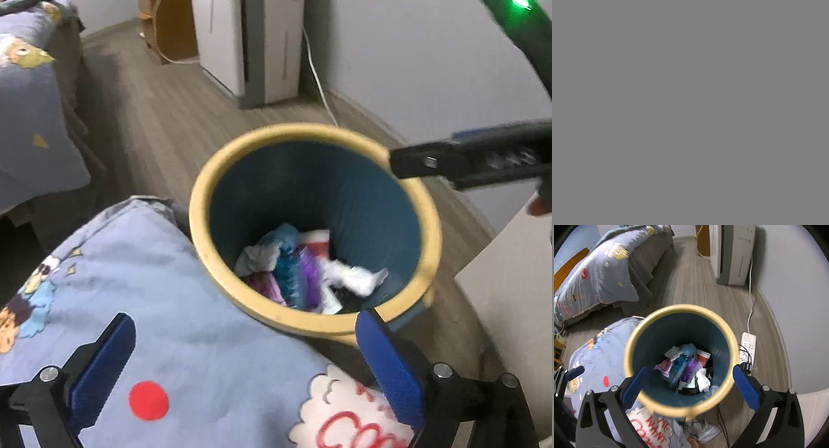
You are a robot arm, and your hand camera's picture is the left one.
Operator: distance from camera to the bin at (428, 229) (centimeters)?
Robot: Roughly 26 centimeters from the viewpoint.
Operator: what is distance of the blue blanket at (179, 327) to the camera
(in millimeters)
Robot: Roughly 211 millimeters from the viewpoint.
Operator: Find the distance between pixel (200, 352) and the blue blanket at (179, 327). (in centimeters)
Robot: Close to 3 centimeters.
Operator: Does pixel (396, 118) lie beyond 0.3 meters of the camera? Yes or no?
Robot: Yes
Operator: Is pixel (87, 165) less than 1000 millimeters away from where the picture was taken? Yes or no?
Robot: Yes
